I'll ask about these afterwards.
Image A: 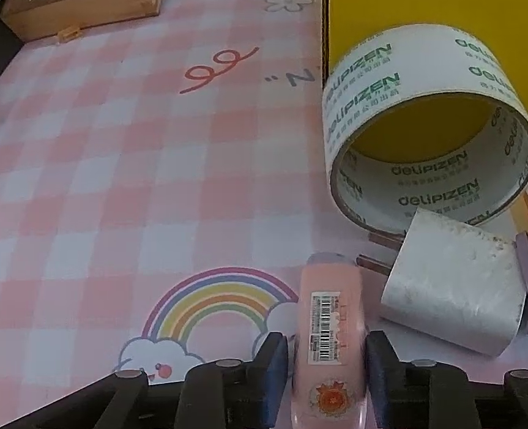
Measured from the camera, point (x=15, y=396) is 17 cm away.
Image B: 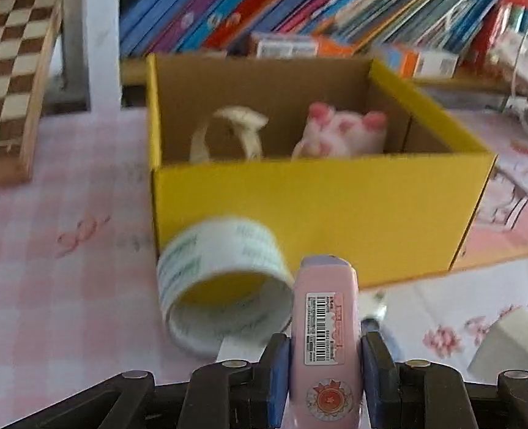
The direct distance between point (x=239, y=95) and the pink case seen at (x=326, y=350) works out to 35 cm.
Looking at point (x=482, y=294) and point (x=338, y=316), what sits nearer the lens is point (x=338, y=316).
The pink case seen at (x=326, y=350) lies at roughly 14 cm from the camera.
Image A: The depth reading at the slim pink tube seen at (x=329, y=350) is 14 cm.
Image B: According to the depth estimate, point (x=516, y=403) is 7 cm from the camera.
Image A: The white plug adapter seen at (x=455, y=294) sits 14 cm from the camera.
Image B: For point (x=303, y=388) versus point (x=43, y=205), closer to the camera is point (x=303, y=388).
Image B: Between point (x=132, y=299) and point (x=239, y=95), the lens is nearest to point (x=132, y=299).
